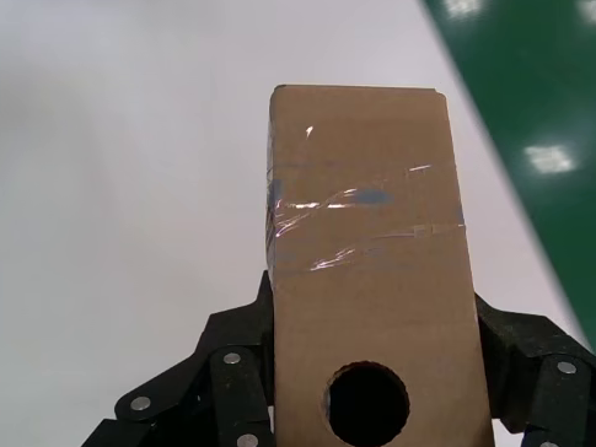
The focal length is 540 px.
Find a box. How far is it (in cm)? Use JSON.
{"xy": [418, 400], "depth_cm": 12.4}
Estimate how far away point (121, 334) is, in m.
0.404
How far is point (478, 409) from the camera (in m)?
0.124
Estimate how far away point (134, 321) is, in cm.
41.0
